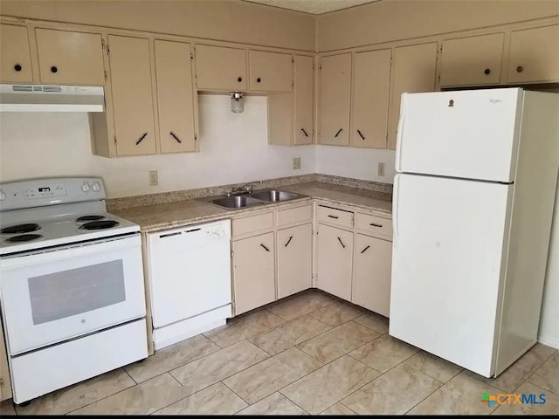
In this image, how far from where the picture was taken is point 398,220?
2781 mm

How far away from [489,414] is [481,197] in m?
1.16

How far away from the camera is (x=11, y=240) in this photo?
2.34 metres

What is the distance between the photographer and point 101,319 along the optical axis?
2.55 m

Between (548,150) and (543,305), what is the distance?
1116 millimetres

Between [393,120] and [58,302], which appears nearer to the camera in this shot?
[58,302]

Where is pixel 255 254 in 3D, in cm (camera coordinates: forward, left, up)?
(333, 19, -35)

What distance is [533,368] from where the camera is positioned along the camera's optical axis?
270cm

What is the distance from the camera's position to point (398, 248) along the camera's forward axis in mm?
2822

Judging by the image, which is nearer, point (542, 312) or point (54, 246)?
point (54, 246)

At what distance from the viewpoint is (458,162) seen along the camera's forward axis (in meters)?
2.42

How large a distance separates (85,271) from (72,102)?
1.01m

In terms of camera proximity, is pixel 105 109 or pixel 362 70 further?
pixel 362 70

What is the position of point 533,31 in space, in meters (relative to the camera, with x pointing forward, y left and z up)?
(2.60, -1.54, 1.08)

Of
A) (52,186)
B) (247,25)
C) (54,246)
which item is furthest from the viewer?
(247,25)

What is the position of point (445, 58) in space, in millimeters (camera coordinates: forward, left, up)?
(3023, -1166, 1068)

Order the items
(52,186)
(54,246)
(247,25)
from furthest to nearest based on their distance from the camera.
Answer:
(247,25) → (52,186) → (54,246)

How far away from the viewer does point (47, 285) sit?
2.35 metres

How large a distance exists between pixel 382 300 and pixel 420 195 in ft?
3.26

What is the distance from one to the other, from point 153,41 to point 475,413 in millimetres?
2970

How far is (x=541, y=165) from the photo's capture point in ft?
8.32

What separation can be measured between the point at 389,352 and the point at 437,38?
222 centimetres

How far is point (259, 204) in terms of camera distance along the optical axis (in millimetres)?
3426
